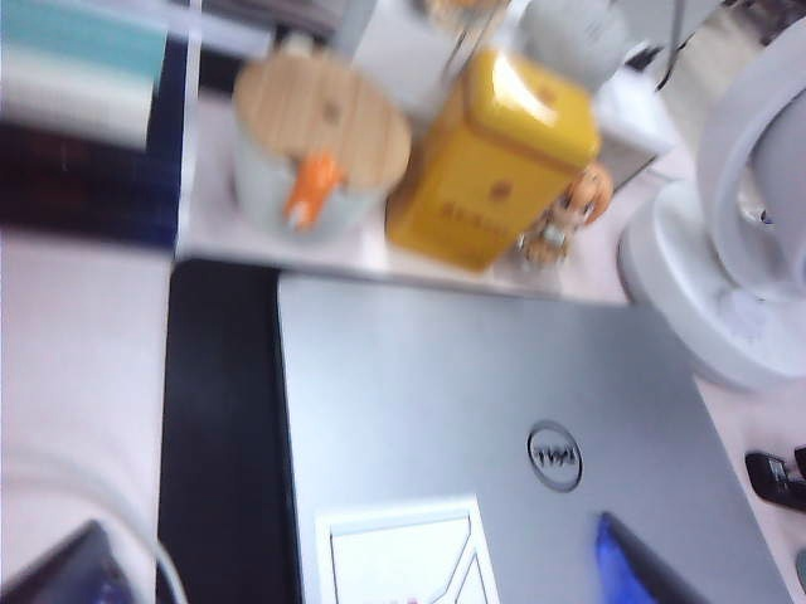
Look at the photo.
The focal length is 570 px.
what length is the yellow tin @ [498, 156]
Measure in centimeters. 14.6
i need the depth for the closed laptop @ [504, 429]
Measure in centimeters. 34.9
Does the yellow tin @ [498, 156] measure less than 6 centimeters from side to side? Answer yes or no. no
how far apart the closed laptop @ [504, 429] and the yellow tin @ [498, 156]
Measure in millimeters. 166
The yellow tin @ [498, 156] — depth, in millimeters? 347
